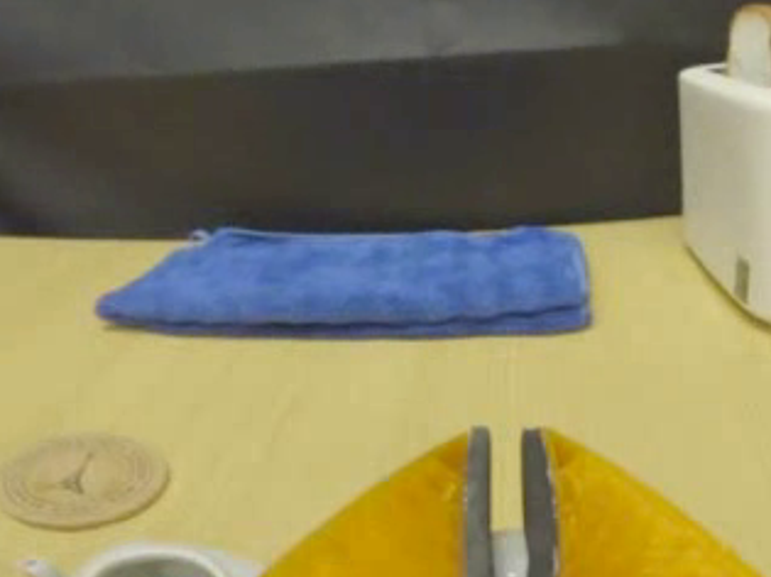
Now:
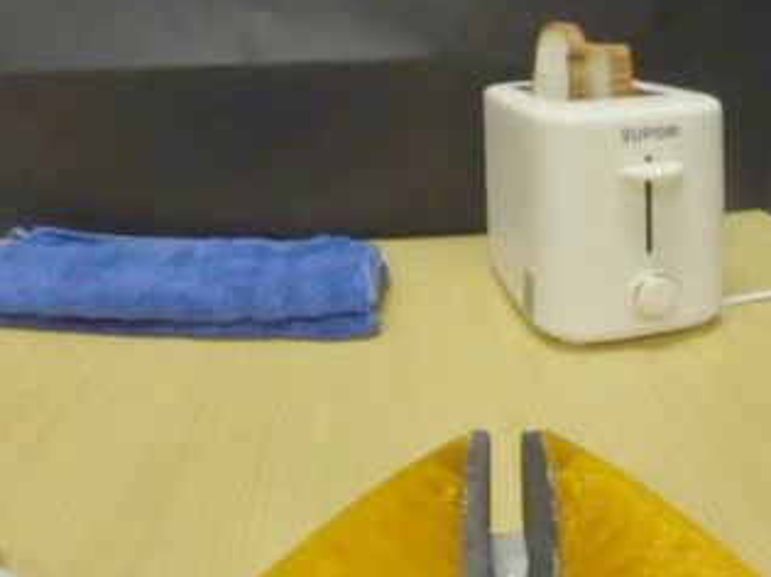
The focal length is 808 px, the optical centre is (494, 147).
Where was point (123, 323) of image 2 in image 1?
[332, 324]
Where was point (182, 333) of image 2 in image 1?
[395, 332]
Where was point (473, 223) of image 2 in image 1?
[668, 208]
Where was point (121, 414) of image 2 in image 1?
[348, 420]
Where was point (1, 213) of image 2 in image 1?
[182, 216]
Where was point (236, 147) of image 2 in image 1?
[426, 139]
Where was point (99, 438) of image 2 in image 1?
[330, 447]
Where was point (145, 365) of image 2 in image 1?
[363, 367]
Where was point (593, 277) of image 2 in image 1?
out of view
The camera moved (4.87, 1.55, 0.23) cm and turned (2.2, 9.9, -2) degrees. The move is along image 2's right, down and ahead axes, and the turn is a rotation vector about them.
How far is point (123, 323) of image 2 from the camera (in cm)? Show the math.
Match in image 1: (332, 324)
Lens distortion: too large to triangulate
Depth ≈ 50.7 cm
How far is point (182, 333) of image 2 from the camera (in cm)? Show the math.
Match in image 1: (395, 332)
Lens distortion: too large to triangulate
Depth ≈ 50.1 cm
